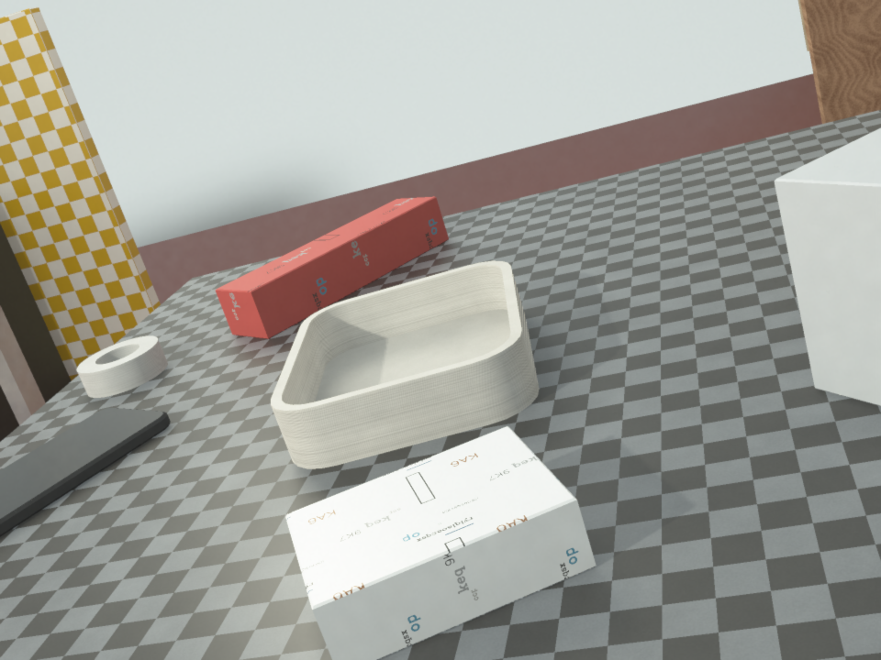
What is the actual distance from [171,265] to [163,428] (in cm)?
464.7

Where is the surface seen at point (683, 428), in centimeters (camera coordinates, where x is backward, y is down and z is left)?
(-44.5, 4.1, -10.1)

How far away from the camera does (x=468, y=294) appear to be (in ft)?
2.114

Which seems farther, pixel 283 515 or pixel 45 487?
pixel 45 487

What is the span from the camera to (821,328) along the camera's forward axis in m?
0.424

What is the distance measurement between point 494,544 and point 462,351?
0.805 feet

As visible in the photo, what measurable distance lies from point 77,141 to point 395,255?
281.7 centimetres

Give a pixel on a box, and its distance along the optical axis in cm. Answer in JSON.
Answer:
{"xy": [330, 267], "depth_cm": 76.8}

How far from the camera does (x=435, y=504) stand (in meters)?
0.386

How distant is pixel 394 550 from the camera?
0.364 metres

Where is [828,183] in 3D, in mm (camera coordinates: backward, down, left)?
(-389, -53, -142)

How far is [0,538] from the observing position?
551 mm

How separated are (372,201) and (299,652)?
481.1cm

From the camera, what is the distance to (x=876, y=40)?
1.818 metres

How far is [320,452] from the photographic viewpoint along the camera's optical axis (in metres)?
0.511

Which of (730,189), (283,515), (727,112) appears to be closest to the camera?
(283,515)

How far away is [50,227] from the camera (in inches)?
136.99

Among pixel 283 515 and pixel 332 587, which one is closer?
pixel 332 587
